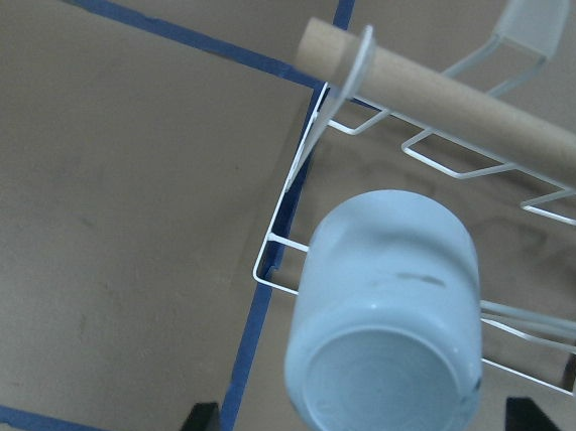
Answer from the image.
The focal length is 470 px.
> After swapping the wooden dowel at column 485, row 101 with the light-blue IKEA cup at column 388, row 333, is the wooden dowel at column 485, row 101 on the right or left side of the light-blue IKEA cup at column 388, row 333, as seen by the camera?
left
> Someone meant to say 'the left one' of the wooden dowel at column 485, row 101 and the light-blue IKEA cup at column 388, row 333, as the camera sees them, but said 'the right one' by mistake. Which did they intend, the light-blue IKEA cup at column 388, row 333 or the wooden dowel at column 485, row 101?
the light-blue IKEA cup
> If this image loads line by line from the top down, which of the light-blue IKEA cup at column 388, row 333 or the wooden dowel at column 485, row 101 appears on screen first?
the wooden dowel
